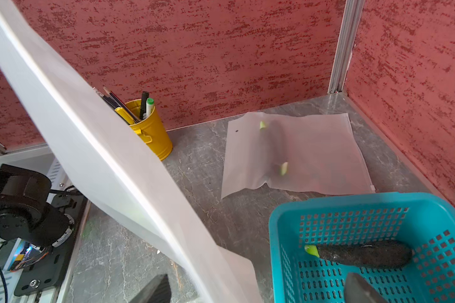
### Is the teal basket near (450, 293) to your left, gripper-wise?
no

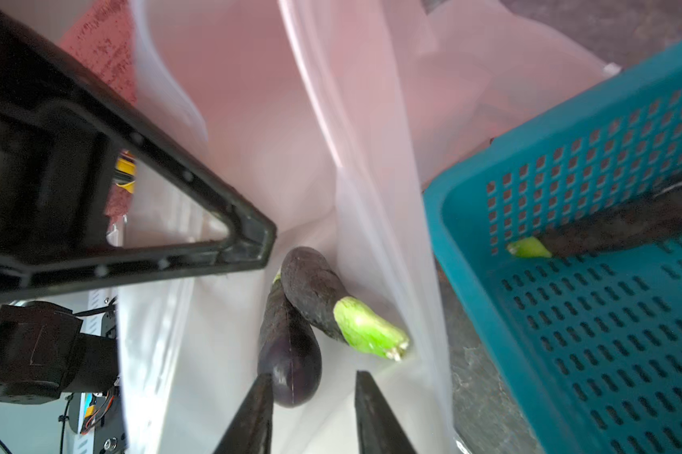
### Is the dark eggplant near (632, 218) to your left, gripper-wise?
no

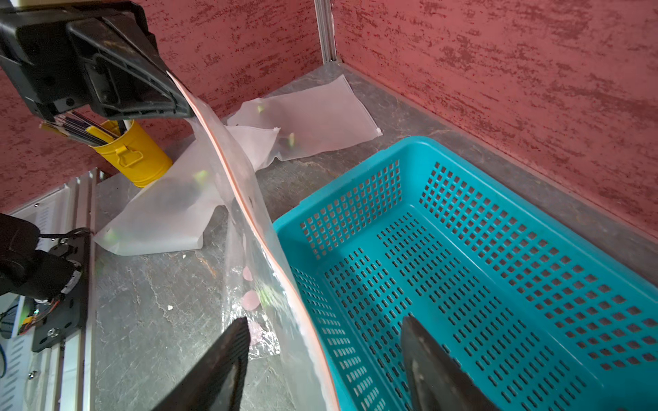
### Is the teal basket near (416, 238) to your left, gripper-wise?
no

